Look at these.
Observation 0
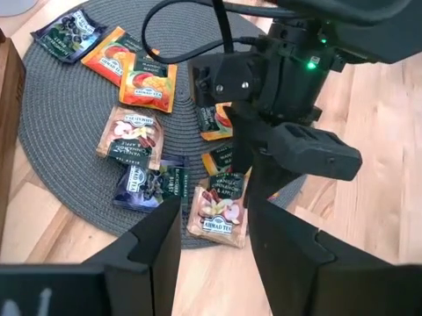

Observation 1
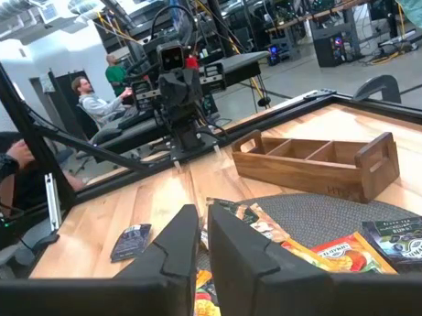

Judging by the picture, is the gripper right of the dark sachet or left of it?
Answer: left
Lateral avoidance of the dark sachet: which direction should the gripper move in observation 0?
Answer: right
